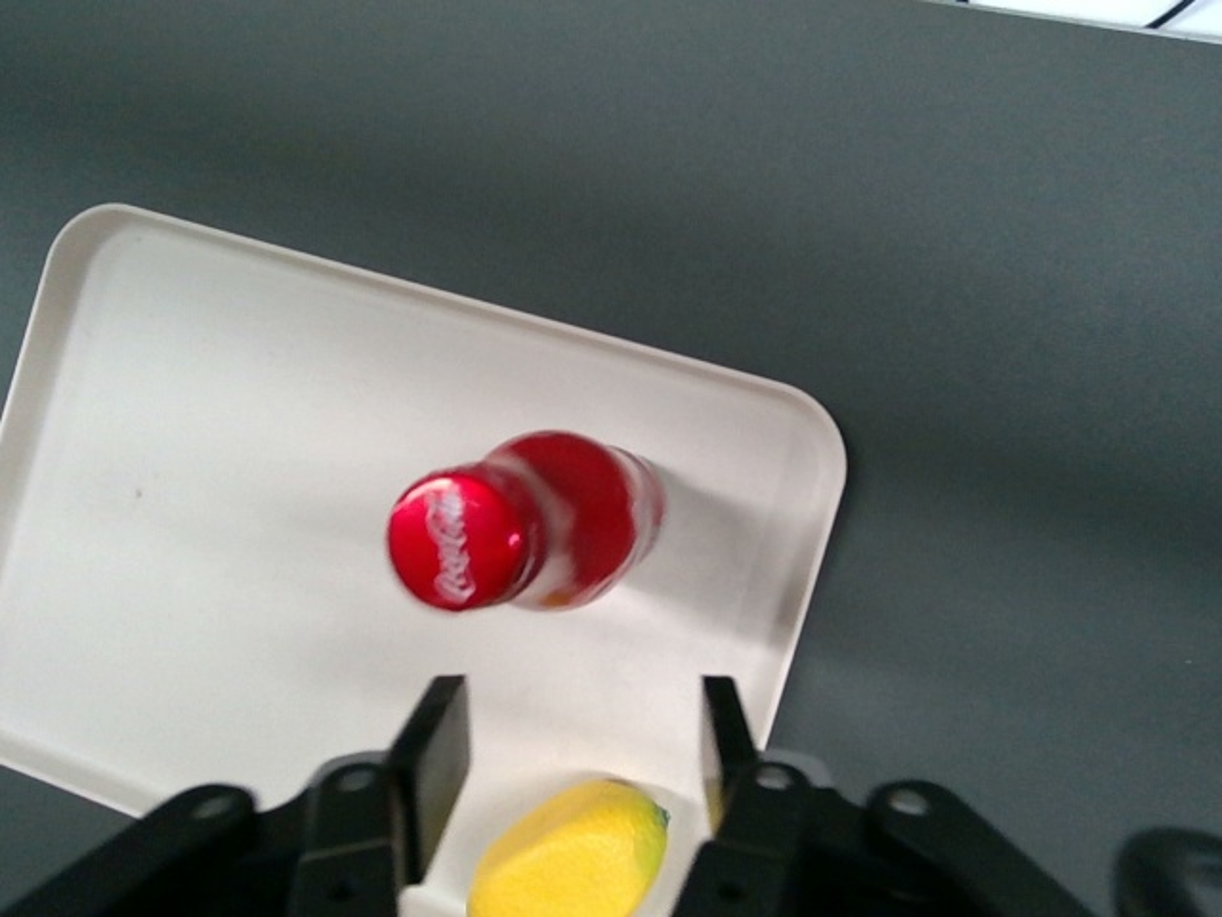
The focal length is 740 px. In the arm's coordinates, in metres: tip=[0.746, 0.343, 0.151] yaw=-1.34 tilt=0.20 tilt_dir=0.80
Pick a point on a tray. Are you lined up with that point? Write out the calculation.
Tray: at (210, 478)
Where the gripper would land: (642, 598)
Gap right in the picture: about -0.200 m
Gap up in the picture: about 0.056 m
Picture right, in the arm's axes = (cos(yaw), sin(yaw)) = (cos(-1.34), sin(-1.34)) = (0.229, -0.973)
Picture up, in the arm's axes = (-sin(yaw), cos(yaw)) = (0.973, 0.229)
Move = gap right * picture right + gap up * picture up = -0.200 * (0.229, -0.973) + 0.056 * (0.973, 0.229) = (0.009, 0.207) m
Goal = tip + move = (0.746, 0.343) + (0.009, 0.207) = (0.755, 0.550) m
Length of the move = sqrt(0.009^2 + 0.207^2) = 0.207 m
Lined up (within 0.02 m)? 0.207 >= 0.02, so no
